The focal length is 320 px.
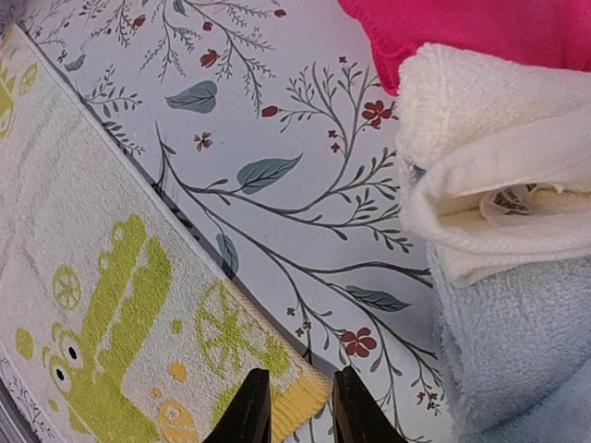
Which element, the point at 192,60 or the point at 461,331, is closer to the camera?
the point at 461,331

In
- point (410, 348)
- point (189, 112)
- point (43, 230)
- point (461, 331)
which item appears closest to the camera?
point (461, 331)

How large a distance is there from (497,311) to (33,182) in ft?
0.951

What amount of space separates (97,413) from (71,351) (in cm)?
5.0

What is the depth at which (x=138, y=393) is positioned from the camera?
0.159 metres

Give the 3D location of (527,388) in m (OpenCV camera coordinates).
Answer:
(0.066, 0.048, 0.065)

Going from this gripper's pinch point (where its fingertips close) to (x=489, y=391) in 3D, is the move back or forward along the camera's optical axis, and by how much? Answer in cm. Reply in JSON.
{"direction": "back", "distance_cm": 2.5}

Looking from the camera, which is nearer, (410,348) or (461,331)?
(461,331)

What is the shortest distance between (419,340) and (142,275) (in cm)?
14.7

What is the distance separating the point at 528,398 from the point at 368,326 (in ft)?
0.258

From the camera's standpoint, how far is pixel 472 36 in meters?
0.099

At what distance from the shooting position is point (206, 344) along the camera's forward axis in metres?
0.150

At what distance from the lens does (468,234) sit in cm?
6.7

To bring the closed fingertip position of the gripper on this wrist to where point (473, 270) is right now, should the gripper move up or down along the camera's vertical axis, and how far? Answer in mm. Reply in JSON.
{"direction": "up", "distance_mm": 38}

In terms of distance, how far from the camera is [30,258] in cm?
18.4

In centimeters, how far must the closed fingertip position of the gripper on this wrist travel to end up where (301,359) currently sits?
4.9

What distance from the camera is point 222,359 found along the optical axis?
5.83 inches

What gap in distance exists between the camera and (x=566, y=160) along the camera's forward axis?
0.216 feet

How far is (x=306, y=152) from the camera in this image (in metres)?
0.143

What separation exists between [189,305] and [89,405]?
0.137m

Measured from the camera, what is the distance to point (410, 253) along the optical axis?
0.132 meters

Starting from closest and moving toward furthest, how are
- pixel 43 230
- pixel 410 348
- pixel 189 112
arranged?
1. pixel 410 348
2. pixel 189 112
3. pixel 43 230

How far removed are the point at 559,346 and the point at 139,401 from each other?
21.4cm

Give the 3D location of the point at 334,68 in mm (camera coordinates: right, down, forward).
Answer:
(18, -74, 141)

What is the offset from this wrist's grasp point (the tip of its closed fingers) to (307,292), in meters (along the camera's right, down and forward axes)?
(0.004, -0.019, 0.047)

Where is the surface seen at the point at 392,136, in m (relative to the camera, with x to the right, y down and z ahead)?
(0.043, -0.038, 0.135)

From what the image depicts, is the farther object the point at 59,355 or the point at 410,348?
the point at 59,355
